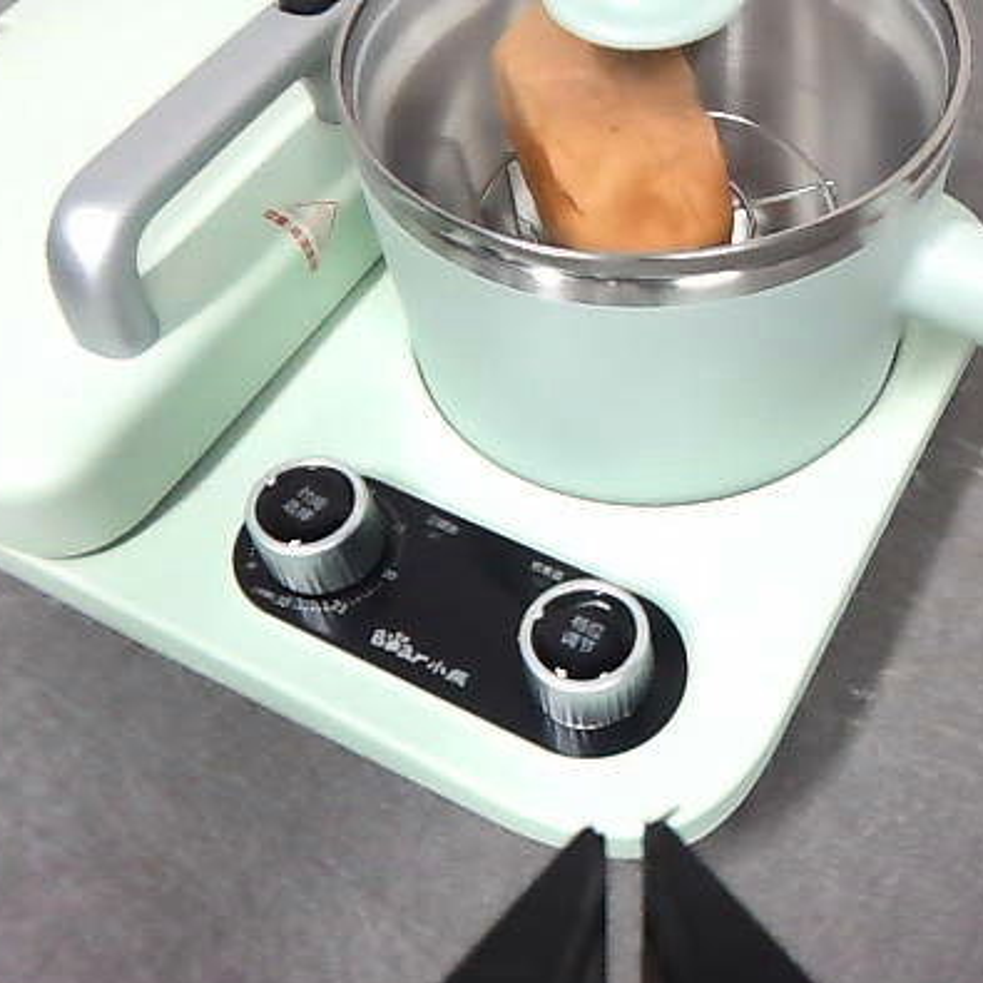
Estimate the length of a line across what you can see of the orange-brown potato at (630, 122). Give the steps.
Actual size ≈ 4.8 cm
Opposite edges: (521, 162), (697, 98)
Apparent size = sqrt((697 - 521)^2 + (162 - 98)^2) = 187 px
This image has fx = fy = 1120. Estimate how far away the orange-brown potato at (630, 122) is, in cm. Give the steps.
Depth = focal length * actual size / apparent size = 1120 * 4.8 / 187 = 28.7 cm
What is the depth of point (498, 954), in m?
0.092
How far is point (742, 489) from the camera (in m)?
0.320
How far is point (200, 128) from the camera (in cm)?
30.3
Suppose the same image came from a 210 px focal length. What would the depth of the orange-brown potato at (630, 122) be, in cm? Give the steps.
Depth = focal length * actual size / apparent size = 210 * 4.8 / 187 = 5.4 cm
